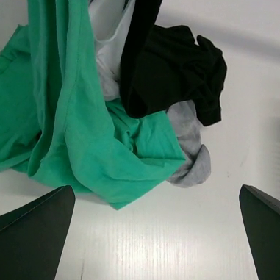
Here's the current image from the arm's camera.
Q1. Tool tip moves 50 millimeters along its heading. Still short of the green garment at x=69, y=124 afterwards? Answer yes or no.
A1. Yes.

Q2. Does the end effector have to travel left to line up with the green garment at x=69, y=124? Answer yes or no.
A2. Yes.

